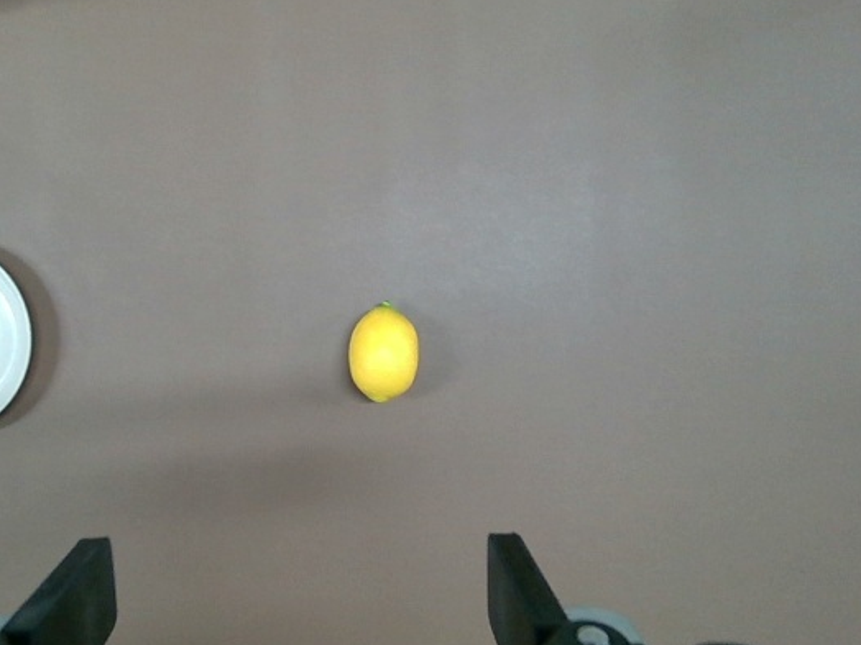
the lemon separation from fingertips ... 406 mm.
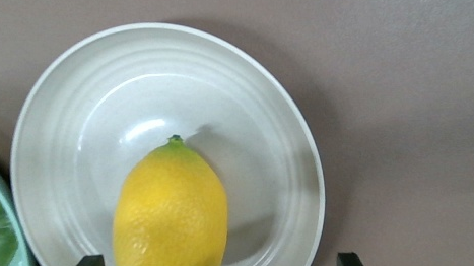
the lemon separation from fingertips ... 42 mm.
